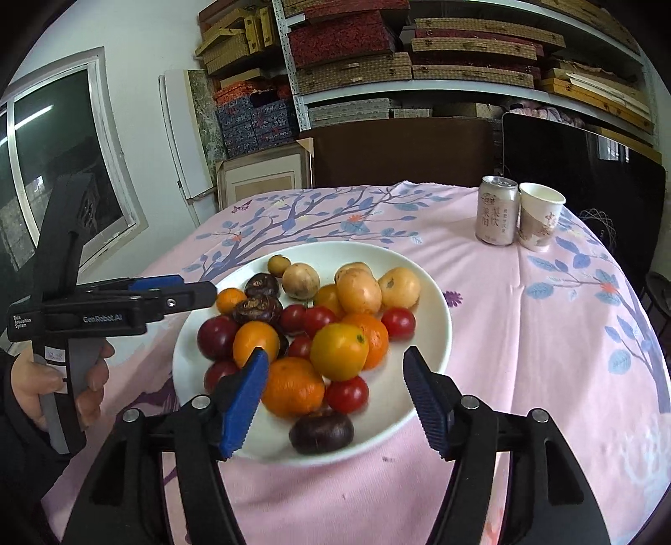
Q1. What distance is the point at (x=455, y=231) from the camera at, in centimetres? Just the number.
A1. 36.5

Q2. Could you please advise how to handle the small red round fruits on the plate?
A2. Grip gently to avoid bruising

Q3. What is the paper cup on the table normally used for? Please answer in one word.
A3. Drinking

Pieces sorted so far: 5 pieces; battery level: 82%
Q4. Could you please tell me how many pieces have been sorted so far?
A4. 5 pieces

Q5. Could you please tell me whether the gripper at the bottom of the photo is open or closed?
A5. It is open

